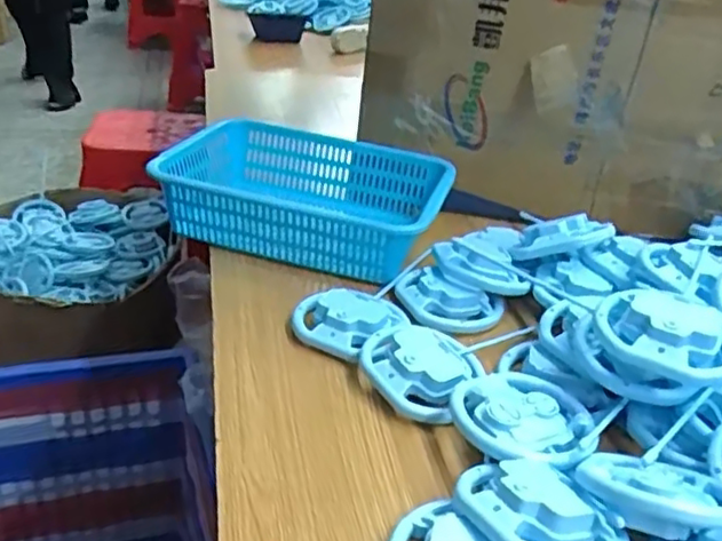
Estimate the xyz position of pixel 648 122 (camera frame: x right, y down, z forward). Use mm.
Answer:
(331, -170, 819)

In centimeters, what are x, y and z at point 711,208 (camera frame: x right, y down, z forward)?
(42.6, -7.5, 86.4)

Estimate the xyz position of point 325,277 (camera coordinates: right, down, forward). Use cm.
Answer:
(-3.7, 0.7, 73.9)

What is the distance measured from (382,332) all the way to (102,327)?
2.812 feet

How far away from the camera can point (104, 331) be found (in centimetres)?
130.8

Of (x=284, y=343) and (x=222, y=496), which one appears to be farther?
(x=284, y=343)

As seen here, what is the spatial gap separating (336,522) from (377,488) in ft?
0.131

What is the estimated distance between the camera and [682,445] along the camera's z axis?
20.33 inches

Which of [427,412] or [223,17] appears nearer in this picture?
[427,412]

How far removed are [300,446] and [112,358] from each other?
70.1 cm

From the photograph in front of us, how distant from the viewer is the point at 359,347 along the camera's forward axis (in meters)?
0.607

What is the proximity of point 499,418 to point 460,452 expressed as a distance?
4.8cm

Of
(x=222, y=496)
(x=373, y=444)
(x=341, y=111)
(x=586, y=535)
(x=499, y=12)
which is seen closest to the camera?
(x=586, y=535)

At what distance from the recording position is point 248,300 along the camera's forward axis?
0.692 m

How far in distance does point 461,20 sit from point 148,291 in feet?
2.666

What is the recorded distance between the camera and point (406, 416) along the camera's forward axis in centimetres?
54.5

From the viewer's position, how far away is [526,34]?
793mm

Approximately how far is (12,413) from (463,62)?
2.748 feet

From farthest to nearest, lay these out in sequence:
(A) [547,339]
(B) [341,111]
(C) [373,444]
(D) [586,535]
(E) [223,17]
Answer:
(E) [223,17] > (B) [341,111] > (A) [547,339] > (C) [373,444] > (D) [586,535]

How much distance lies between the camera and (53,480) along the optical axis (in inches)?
46.33

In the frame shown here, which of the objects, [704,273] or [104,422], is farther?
[104,422]

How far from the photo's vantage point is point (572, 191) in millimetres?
881

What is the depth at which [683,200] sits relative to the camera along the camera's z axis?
86.4cm
